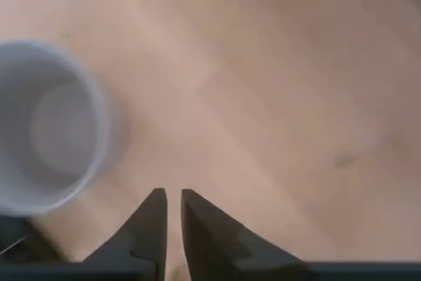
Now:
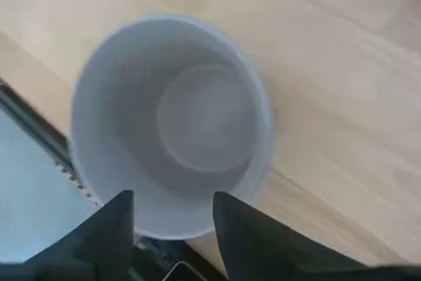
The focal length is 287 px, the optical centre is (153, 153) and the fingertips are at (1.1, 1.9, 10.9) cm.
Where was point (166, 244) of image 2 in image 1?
[12, 221]
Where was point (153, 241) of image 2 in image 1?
out of view
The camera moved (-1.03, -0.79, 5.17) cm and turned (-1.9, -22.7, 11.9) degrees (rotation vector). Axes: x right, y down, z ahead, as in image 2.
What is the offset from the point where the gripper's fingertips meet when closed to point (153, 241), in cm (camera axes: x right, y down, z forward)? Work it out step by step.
Same point in image 1: out of view, so can't triangulate
Depth by eye ≈ 25.0 cm
Right of the camera = (x - centre x) * depth / focal length = (153 - 153) * 25.0 / 287 = 0.0 cm
Down from the camera = (y - centre y) * depth / focal length = (241 - 153) * 25.0 / 287 = 7.7 cm
Offset = (right, down, depth) - fingertips = (0.0, 7.7, 25.0) - (1.1, 1.9, 10.9) = (-1.1, 5.8, 14.1) cm
Between the fingers? no
